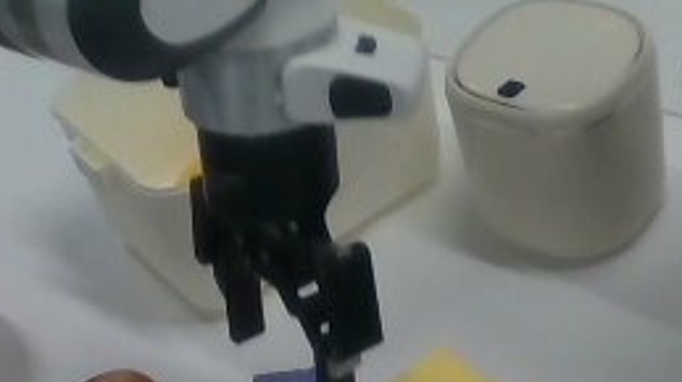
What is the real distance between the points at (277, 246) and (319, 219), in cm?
3.0
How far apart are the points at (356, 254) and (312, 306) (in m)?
0.047
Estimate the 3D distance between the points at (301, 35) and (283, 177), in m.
0.079
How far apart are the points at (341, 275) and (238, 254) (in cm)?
8.7
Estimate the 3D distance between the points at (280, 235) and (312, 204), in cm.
2.8
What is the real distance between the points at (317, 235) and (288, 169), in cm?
4.7
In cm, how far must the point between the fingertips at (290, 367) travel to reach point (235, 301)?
5.1
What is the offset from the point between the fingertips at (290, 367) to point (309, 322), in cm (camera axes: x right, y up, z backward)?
1.1, 3.7, 6.0
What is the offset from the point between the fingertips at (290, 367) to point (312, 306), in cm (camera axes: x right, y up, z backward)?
1.2, 4.6, 5.9
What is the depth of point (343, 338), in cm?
83.0
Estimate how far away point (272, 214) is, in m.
0.836
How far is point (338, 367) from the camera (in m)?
0.857
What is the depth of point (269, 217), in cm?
83.6
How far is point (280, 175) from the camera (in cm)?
82.8
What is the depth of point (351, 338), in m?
0.838
